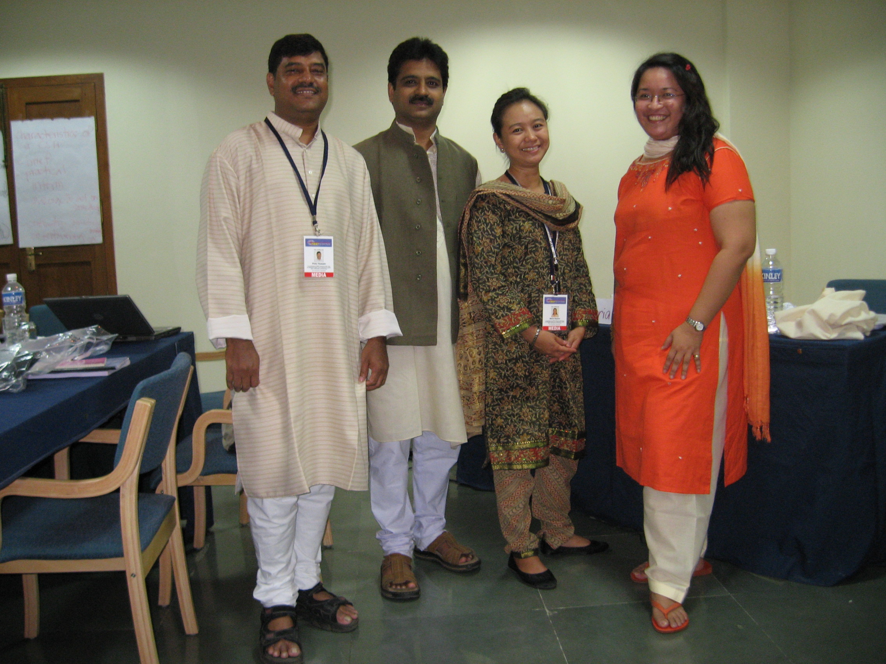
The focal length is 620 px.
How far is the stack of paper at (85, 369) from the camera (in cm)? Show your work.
Edge pixels: (28, 374), (121, 368)
Real span ≈ 27.5 cm
Span in the image = sqrt((121 - 28)^2 + (374 - 368)^2) = 93 px
Depth = focal length * real span / span in the image = 620 * 27.5 / 93 = 183.3 cm
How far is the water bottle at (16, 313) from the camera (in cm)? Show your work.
Edge pixels: (14, 273), (16, 343)
Real span ≈ 28.1 cm
Span in the image = sqrt((16 - 14)^2 + (343 - 273)^2) = 70 px
Depth = focal length * real span / span in the image = 620 * 28.1 / 70 = 248.9 cm
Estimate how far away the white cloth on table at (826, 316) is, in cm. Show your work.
Edge pixels: (775, 316), (877, 316)
Real span ≈ 32.0 cm
Span in the image = 877 - 775 = 102 px
Depth = focal length * real span / span in the image = 620 * 32.0 / 102 = 194.5 cm
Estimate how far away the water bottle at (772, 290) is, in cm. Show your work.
Edge pixels: (772, 248), (773, 332)
Real span ≈ 32.0 cm
Span in the image = sqrt((773 - 772)^2 + (332 - 248)^2) = 84 px
Depth = focal length * real span / span in the image = 620 * 32.0 / 84 = 236.2 cm
